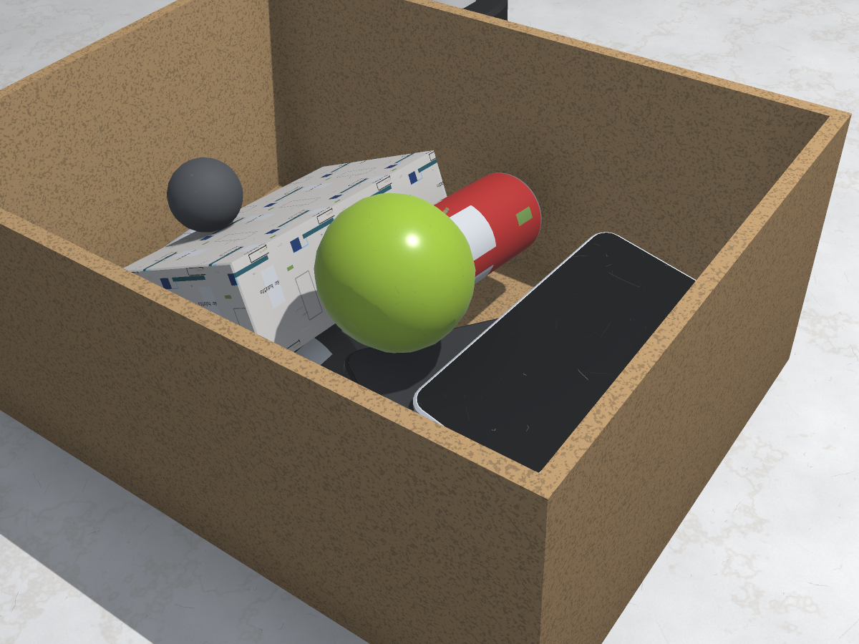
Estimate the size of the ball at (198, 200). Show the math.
Actual size ≈ 4.1 cm
Endpoints: (178, 221), (231, 168)
Apparent size = √((231 - 178)² + (221 - 168)²) = 75 px
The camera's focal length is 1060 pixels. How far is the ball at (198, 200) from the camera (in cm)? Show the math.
Depth = focal length · actual size / apparent size = 1060 · 4.1 / 75 = 57.9 cm
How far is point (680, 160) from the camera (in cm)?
60.1
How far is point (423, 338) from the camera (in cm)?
50.2
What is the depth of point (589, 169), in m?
0.644
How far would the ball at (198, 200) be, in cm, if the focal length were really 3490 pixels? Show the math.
Depth = focal length · actual size / apparent size = 3490 · 4.1 / 75 = 190.8 cm
